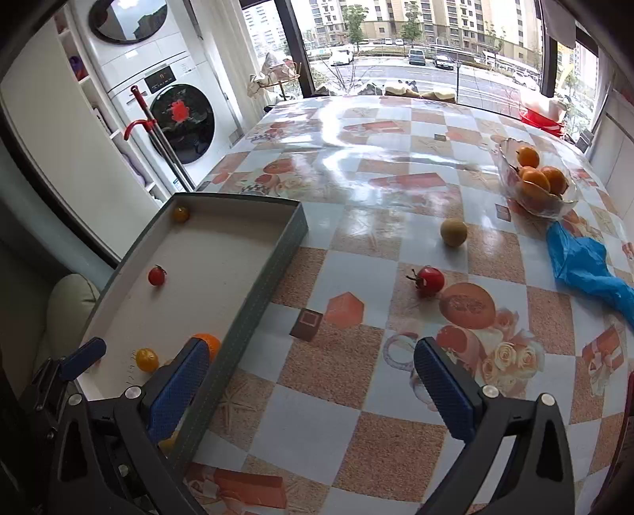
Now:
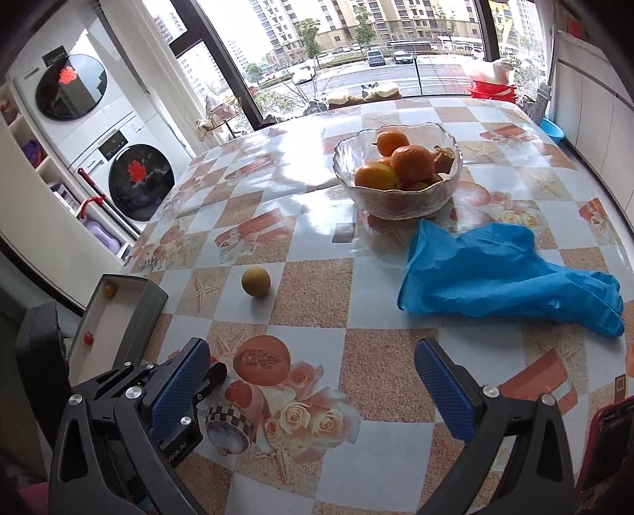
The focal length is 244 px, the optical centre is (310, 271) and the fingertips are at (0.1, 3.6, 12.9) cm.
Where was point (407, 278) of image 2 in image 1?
[566, 258]
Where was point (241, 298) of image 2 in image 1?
[431, 245]
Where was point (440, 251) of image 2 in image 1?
[572, 245]
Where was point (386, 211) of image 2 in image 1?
[532, 207]
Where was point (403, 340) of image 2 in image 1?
[556, 299]
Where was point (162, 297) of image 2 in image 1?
[304, 228]
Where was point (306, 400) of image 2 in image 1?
[511, 340]
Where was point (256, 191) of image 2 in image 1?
[398, 150]
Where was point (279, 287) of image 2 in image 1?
[468, 243]
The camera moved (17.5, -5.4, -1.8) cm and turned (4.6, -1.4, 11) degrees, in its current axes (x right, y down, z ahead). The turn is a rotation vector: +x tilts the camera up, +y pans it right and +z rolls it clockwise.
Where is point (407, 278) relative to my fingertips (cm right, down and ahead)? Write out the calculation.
Same point in image 1: (566, 258)
Lens distortion: too large to triangulate
Depth ≈ 14.4 cm
Right of the camera ≈ 6.1 cm
Down from the camera ≈ 0.5 cm
Offset = (right, down, depth) − fingertips = (6.1, 0.5, 14.4) − (0.1, 3.6, 12.9) = (6.0, -3.1, 1.5) cm
Would closing now pinch that exact spot? no
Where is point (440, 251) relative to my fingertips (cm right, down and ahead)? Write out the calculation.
Same point in image 1: (572, 245)
Lens distortion: too large to triangulate
Depth ≈ 15.1 cm
Right of the camera ≈ 9.0 cm
Down from the camera ≈ -1.4 cm
Offset = (right, down, depth) − fingertips = (9.0, -1.4, 15.1) − (0.1, 3.6, 12.9) = (8.9, -5.0, 2.2) cm
Would closing now pinch that exact spot? no
